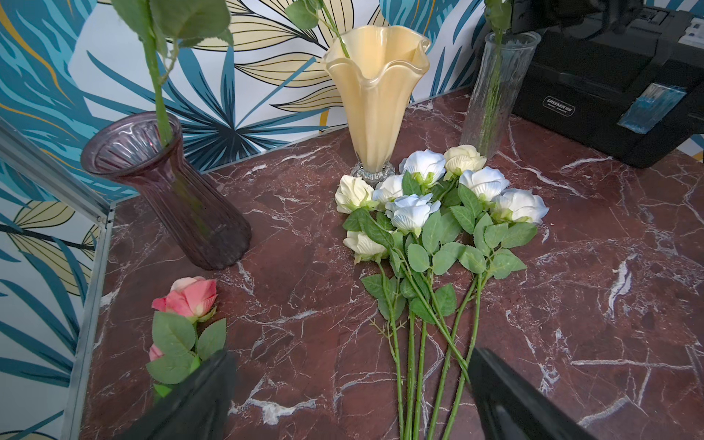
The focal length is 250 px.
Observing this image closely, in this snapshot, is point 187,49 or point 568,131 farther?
point 568,131

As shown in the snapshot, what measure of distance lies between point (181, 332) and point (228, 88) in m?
0.41

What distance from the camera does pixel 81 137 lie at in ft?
1.44

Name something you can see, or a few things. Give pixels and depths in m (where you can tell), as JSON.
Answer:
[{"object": "pink rose", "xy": [191, 297], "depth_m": 0.339}, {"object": "clear vase", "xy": [494, 91]}]

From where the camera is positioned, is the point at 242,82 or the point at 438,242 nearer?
the point at 438,242

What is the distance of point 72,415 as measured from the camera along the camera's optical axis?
0.33 meters

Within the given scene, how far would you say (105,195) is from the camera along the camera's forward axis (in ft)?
1.70

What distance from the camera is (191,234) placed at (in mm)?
337

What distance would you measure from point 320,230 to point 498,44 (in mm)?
393

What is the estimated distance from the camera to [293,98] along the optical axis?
21.55 inches

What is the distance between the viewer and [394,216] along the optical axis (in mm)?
378

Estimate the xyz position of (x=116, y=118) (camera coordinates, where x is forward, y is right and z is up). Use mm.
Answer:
(440, -421, 167)

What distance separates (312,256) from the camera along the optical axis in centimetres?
41.9

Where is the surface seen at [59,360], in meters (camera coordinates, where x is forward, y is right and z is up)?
(0.371, -0.442, -0.200)

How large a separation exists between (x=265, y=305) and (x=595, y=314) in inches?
18.88

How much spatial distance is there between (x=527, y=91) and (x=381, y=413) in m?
0.66

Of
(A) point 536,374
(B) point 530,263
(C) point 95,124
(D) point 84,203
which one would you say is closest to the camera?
(A) point 536,374

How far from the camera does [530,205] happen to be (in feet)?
1.26
